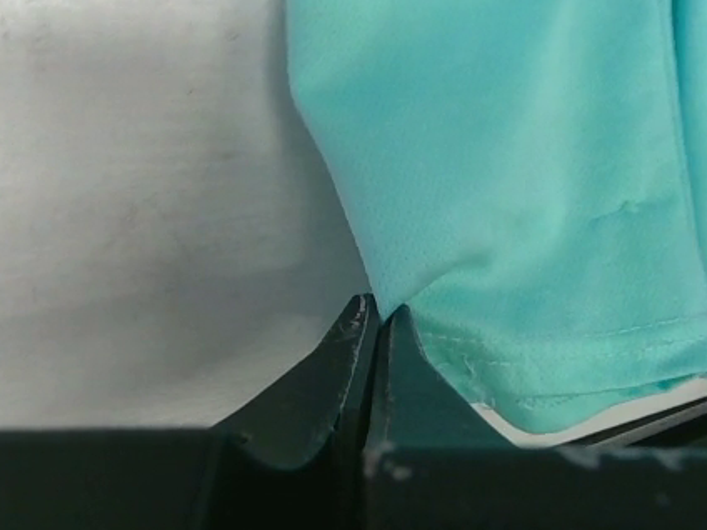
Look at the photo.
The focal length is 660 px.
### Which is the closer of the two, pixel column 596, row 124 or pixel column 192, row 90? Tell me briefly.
That would be pixel column 192, row 90.

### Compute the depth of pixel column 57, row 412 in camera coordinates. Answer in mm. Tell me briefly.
163 millimeters.

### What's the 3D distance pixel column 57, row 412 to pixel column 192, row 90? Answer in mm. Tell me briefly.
Somewhere around 83 millimeters.

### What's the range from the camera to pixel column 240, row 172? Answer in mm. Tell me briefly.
Approximately 163 millimeters.

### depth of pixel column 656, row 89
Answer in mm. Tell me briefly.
It's about 187 millimeters away.

